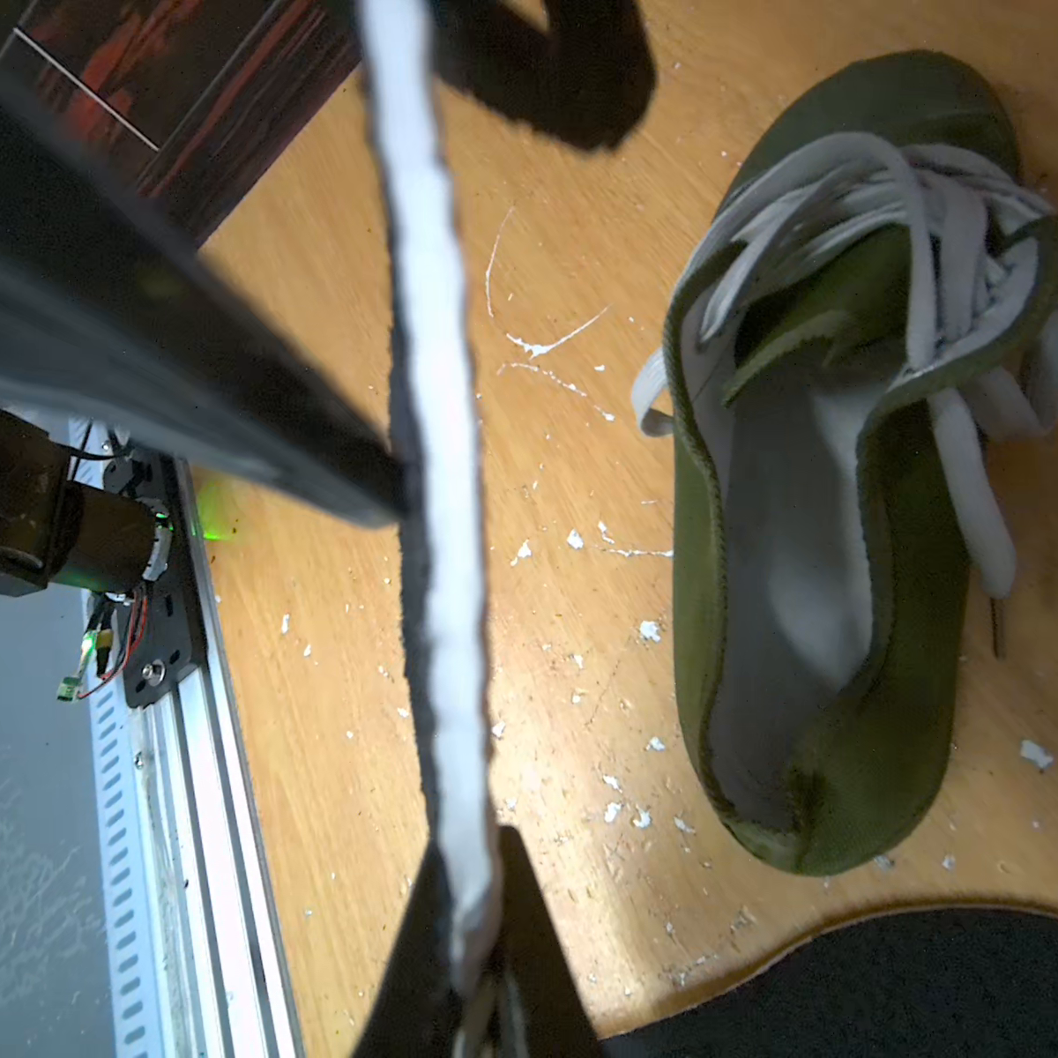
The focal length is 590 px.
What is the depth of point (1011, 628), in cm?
18.3
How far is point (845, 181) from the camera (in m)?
0.17
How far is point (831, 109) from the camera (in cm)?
21.1
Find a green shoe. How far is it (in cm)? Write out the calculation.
Pixel: (867, 332)
Opposite edges: (728, 826), (942, 55)
Apparent size = √((942 − 728)² + (826 − 55)²) = 800 px
Physical size ≈ 25.5 cm
Distance = focal length × physical size / apparent size = 590 × 25.5 / 800 = 18.8 cm
